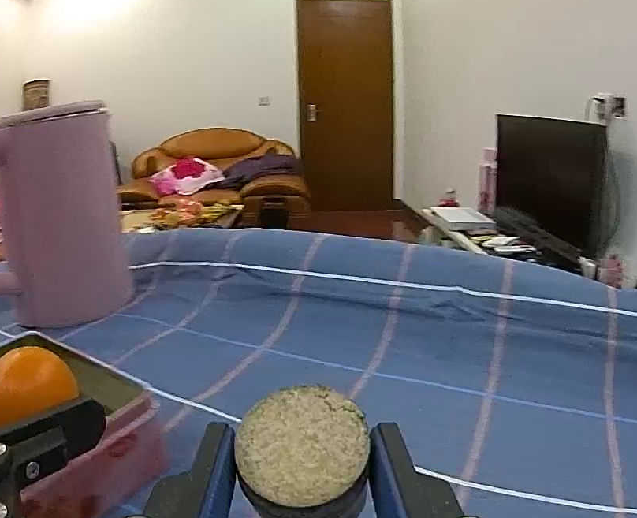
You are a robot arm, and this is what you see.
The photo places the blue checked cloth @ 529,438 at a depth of 0.26 m.
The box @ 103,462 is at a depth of 0.21 m.
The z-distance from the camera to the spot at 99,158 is 0.43 m.
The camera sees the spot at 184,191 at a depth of 3.35 m.
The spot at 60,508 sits 0.18 m from the camera.
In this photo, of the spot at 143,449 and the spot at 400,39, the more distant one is the spot at 400,39.
